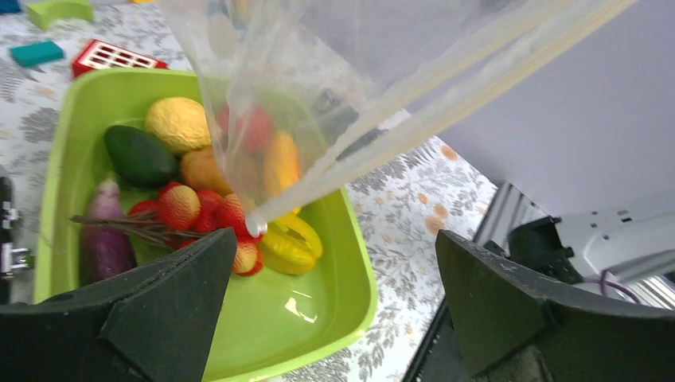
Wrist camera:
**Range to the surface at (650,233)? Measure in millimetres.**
about 351 millimetres

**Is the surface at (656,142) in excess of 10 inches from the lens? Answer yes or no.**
yes

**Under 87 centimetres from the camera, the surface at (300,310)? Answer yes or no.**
yes

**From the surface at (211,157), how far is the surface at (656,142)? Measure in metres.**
about 0.707 metres

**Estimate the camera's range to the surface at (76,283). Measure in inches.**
about 11.4 inches

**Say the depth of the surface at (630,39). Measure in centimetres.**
about 52.6 centimetres

